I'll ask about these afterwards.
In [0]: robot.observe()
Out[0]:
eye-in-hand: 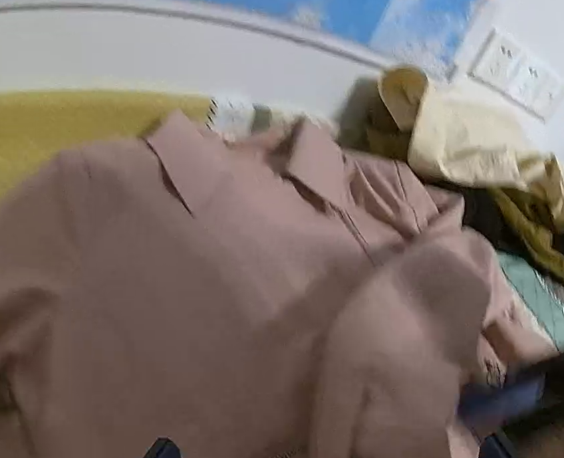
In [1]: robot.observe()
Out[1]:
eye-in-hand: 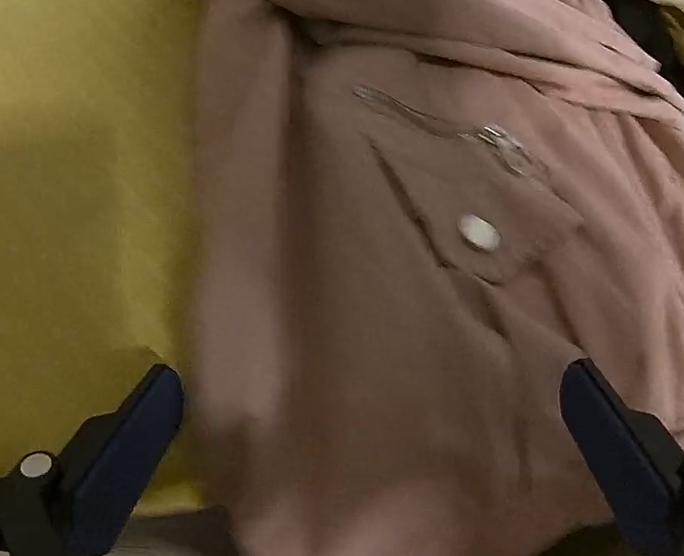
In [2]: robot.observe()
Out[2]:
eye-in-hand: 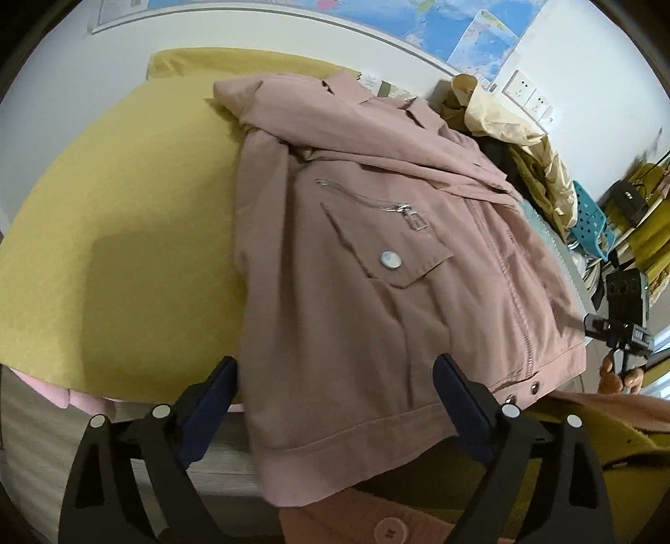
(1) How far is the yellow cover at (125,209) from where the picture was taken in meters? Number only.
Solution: 0.128
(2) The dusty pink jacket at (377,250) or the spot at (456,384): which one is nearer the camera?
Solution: spot at (456,384)
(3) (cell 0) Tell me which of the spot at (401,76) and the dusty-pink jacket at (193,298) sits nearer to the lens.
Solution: dusty-pink jacket at (193,298)
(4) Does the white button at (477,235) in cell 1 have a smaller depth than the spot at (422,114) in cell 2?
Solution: Yes.
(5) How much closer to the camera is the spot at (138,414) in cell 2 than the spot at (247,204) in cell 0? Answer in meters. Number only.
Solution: 0.249
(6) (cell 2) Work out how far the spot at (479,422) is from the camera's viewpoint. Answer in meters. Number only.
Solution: 0.063
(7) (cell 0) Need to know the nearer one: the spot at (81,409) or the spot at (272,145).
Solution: spot at (81,409)
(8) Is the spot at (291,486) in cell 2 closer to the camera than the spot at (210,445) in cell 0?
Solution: Yes.
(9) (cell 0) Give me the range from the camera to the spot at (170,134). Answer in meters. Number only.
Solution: 0.346
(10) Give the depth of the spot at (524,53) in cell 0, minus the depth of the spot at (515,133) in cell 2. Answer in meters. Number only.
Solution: 0.191
